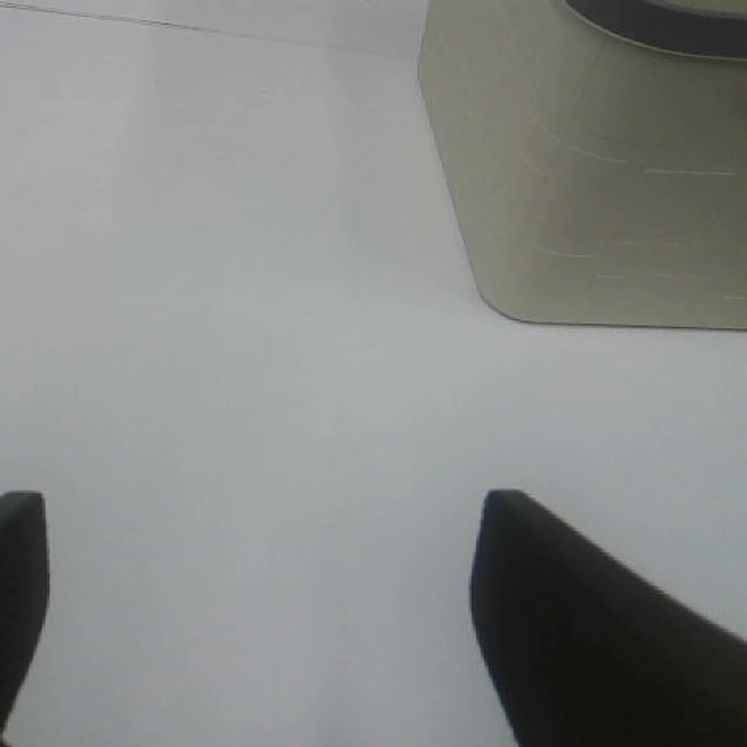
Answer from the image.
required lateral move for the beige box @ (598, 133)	Right
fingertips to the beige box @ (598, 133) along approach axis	10.6 inches
